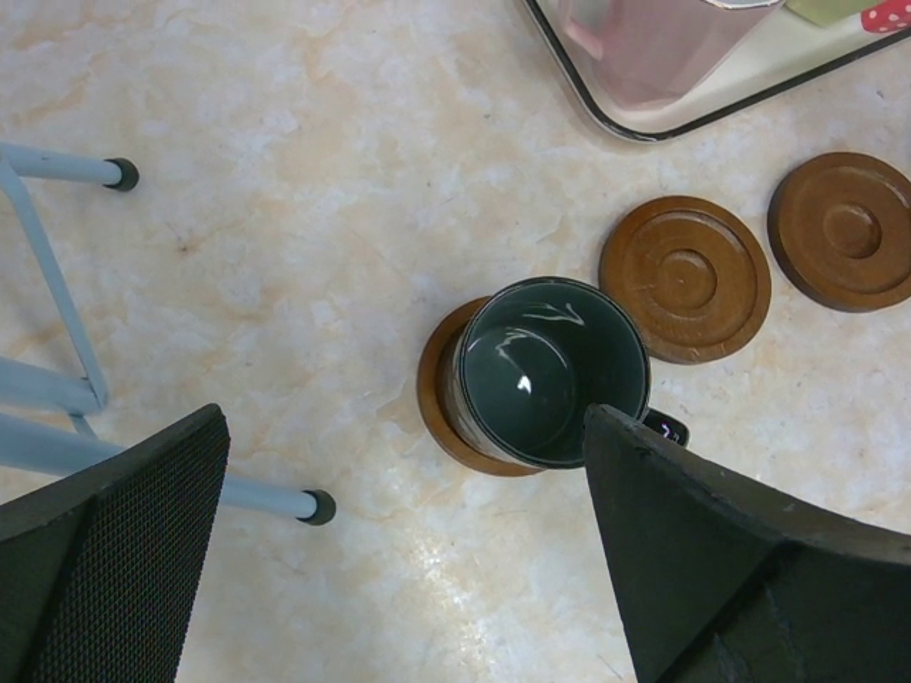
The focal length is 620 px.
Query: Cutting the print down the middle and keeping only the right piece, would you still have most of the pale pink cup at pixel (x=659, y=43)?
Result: yes
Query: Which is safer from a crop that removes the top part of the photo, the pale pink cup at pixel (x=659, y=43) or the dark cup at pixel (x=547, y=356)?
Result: the dark cup
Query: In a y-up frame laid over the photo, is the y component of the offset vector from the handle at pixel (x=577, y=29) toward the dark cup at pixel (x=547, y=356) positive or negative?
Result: negative
